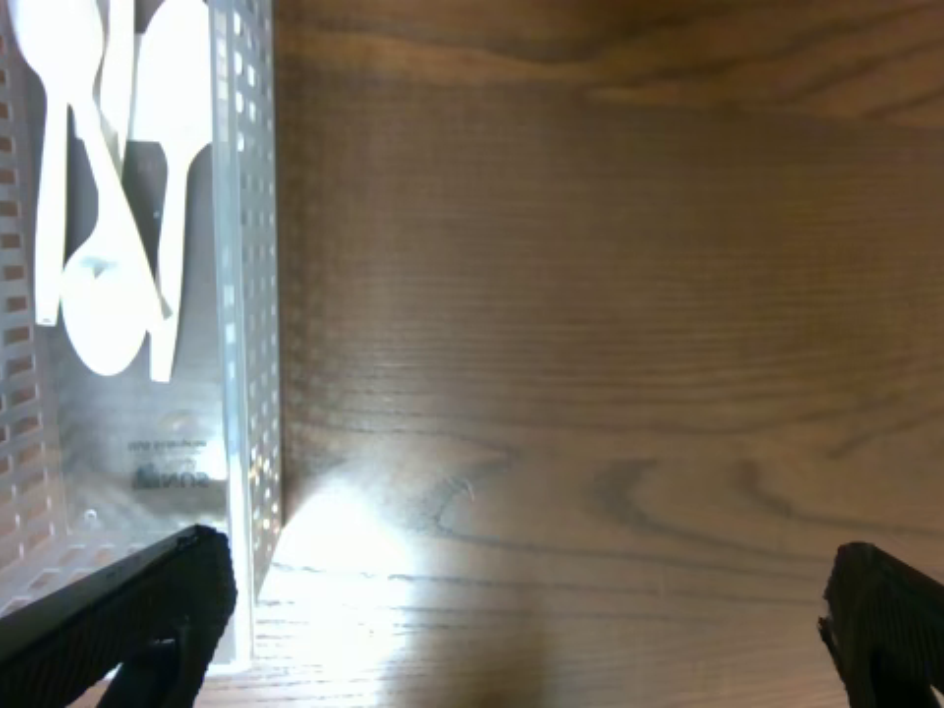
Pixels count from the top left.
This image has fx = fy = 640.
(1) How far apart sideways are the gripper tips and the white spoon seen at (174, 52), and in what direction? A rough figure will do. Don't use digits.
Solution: left: fifteen centimetres
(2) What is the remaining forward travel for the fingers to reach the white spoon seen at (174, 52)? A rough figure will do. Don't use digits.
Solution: twenty-three centimetres
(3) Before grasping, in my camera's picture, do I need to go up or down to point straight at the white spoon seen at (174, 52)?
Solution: up
